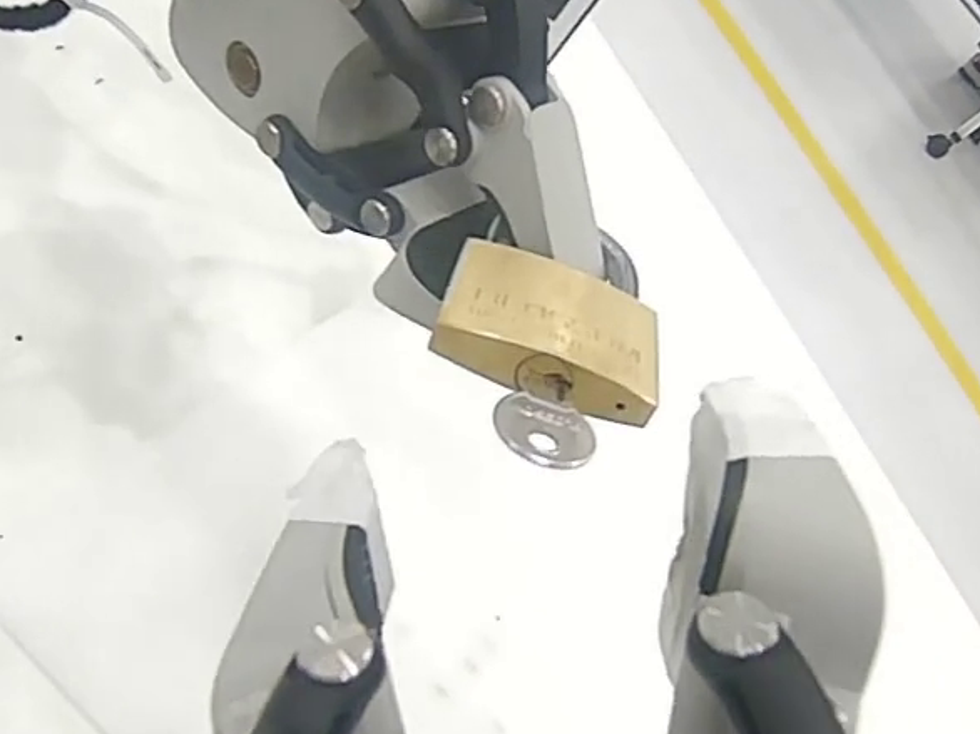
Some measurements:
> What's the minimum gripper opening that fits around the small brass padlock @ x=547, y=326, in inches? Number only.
1.1
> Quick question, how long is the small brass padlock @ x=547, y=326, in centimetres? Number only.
4.5
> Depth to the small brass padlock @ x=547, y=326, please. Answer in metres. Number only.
0.157
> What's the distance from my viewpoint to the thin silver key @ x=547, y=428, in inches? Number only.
6.7
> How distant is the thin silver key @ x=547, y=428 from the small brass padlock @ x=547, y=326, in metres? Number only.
0.023
